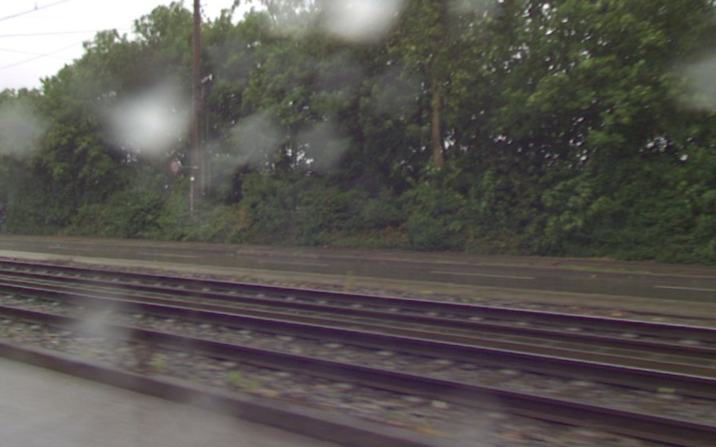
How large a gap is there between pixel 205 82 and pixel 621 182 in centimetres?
2380

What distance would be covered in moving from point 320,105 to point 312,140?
184cm

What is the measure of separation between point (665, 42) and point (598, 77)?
3.93 m

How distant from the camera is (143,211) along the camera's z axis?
38710 mm

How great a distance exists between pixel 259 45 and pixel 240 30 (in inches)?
63.6

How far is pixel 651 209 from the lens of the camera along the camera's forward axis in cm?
2500

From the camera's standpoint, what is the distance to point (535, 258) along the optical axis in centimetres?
2729

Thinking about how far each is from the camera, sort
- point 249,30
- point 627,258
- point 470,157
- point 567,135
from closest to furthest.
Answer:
point 627,258 → point 567,135 → point 470,157 → point 249,30

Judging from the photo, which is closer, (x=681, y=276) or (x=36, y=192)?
(x=681, y=276)

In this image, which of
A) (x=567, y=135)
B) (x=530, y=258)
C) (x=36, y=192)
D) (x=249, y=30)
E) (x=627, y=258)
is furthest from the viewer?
(x=36, y=192)

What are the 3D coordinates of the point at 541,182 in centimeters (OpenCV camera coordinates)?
(599, -133, 2753)

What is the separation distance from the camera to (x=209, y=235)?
36056 millimetres

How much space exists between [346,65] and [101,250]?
1327 centimetres

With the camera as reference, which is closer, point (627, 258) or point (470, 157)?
point (627, 258)

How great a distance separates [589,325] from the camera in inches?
404

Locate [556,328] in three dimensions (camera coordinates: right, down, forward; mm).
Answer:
(2432, 1257, 10409)

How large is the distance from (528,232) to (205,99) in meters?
17.4

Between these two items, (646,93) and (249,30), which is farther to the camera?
(249,30)

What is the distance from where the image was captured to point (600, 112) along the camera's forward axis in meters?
26.2

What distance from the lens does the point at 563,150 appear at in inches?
1077

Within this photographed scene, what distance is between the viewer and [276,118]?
32.4m

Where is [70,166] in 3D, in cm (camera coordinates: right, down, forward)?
(-1520, -288, 4169)

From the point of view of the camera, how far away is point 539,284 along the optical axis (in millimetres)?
27025
